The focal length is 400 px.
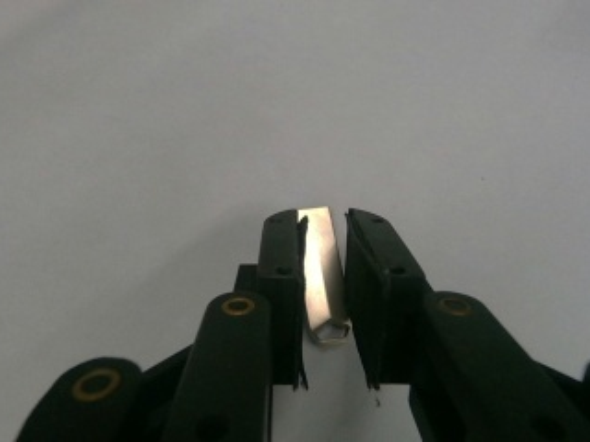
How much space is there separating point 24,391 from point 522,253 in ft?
0.468

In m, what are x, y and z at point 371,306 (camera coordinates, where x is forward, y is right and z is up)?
(0.078, 0.015, -0.017)

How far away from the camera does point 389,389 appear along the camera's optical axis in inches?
4.16

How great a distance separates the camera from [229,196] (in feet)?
0.390

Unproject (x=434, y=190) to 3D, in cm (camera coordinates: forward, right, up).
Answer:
(12.8, 4.4, 1.0)

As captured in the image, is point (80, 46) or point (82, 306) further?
point (80, 46)

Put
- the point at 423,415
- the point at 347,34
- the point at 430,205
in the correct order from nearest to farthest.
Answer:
the point at 423,415
the point at 430,205
the point at 347,34

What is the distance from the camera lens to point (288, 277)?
0.075 metres

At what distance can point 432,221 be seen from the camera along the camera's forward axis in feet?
0.408

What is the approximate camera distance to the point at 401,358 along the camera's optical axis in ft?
0.242

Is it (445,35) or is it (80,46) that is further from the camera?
(445,35)

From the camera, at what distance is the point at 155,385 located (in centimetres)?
6.1

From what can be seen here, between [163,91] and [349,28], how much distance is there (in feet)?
0.235

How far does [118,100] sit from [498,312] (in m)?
0.132

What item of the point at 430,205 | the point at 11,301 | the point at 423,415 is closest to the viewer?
the point at 423,415

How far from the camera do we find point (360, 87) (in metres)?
0.139

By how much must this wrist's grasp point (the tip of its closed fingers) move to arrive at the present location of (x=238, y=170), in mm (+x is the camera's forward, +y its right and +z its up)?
(9, -23, 23)

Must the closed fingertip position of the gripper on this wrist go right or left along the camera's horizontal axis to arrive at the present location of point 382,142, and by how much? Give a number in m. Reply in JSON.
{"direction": "right", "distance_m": 0.023}

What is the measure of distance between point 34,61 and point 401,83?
0.404 feet

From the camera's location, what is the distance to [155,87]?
0.423 feet

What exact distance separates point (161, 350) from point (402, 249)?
0.217 feet

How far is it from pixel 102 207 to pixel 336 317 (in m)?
0.073

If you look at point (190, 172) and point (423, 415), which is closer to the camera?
point (423, 415)

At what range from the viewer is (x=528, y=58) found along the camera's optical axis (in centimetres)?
15.3

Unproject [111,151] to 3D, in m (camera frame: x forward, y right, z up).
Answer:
(0.119, -0.056, 0.021)

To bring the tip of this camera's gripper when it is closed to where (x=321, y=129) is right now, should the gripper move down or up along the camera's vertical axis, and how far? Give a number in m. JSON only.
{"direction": "up", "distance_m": 0.037}

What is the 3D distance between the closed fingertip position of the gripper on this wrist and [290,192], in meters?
0.020
